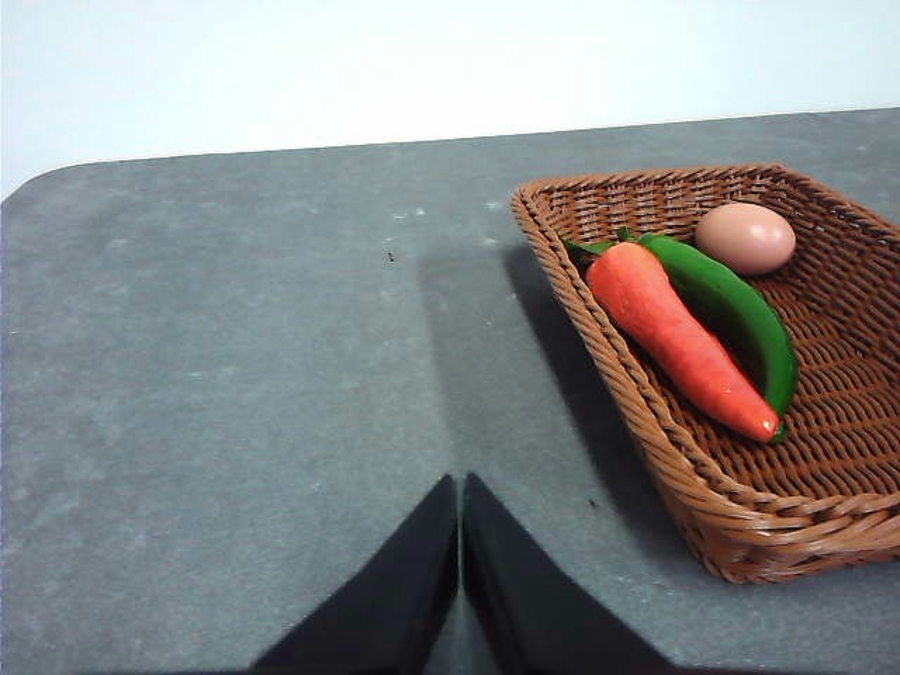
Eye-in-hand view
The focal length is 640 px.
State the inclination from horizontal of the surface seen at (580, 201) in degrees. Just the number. 78
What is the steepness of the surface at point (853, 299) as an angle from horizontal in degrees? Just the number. 64
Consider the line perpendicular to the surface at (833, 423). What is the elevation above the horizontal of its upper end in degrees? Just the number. 89
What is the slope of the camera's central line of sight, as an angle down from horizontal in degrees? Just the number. 34
